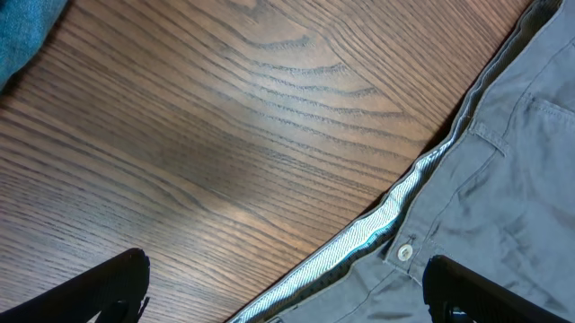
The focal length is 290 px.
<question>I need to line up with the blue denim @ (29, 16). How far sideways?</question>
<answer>left by 116 mm</answer>
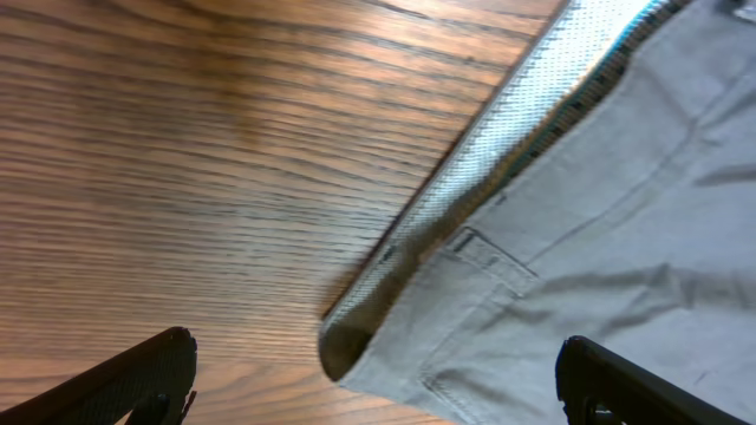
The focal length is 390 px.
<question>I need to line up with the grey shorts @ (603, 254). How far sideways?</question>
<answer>right by 88 mm</answer>
